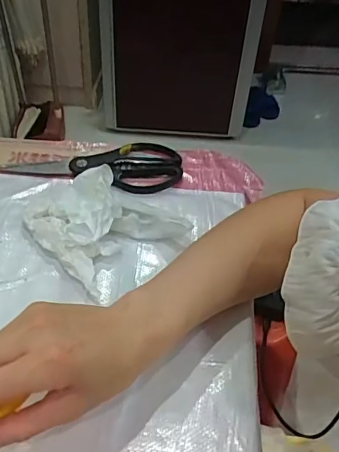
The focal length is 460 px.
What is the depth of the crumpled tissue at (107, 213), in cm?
47.3
